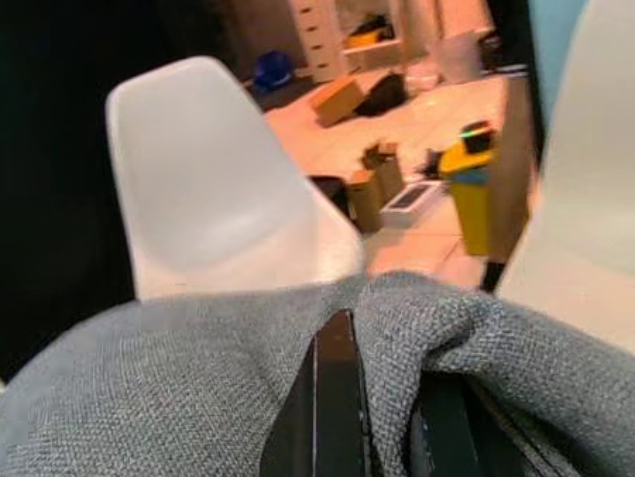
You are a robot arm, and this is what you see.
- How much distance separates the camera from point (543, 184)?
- Depth: 92.6 cm.
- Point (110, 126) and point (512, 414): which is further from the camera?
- I think point (110, 126).
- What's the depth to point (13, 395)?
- Estimated at 11.3 cm.
